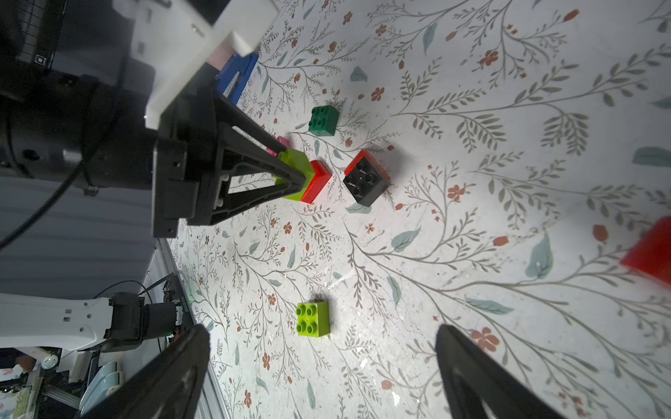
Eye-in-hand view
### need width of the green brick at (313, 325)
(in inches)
Looks like 1.4 in.

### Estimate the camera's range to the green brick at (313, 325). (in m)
It's roughly 0.252 m from the lens.

